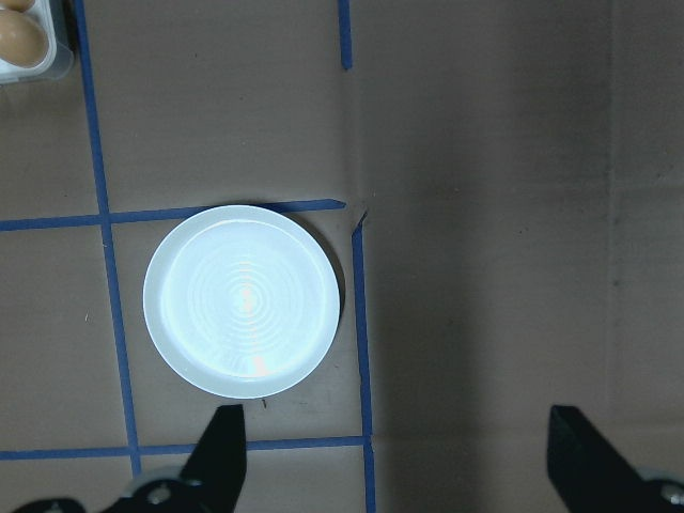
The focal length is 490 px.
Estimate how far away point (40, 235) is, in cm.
47.9
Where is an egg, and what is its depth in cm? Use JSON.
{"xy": [21, 36], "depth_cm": 40.6}
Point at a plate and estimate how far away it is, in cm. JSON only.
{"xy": [243, 302], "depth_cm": 47.5}
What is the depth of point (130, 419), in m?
0.502
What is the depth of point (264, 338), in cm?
47.9
